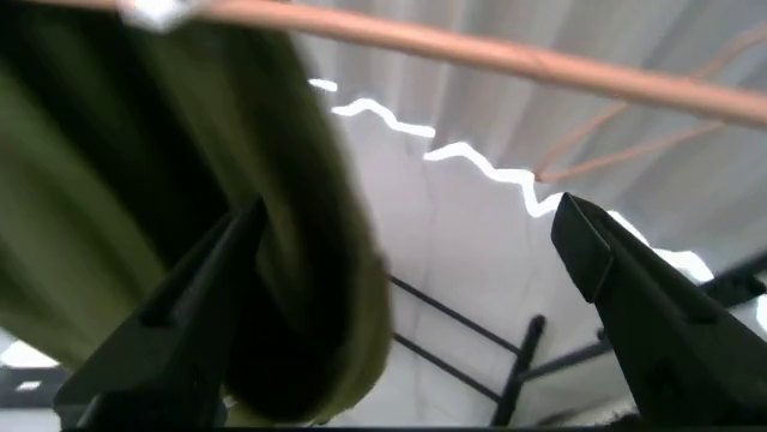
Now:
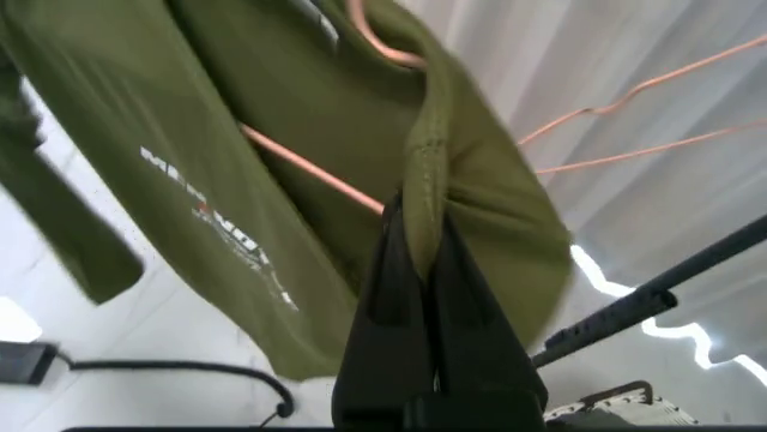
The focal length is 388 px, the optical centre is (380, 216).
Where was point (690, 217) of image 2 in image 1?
[750, 173]
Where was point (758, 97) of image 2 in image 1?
out of view
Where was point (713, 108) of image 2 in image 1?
out of view
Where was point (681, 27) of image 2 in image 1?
out of view
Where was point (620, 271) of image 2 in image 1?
[666, 237]
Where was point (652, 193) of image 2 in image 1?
[703, 150]
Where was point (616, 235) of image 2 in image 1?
[661, 199]
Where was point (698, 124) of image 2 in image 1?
[760, 66]
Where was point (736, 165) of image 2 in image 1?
out of view
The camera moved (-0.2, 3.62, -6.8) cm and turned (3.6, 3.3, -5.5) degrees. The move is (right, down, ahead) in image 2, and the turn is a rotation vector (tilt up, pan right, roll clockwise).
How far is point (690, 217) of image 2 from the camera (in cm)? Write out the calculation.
Same point in image 1: (750, 173)
Lens distortion: too large to triangulate
Depth ≈ 105.3 cm
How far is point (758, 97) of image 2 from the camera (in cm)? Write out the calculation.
Same point in image 1: out of view, so can't triangulate
Depth ≈ 81.5 cm
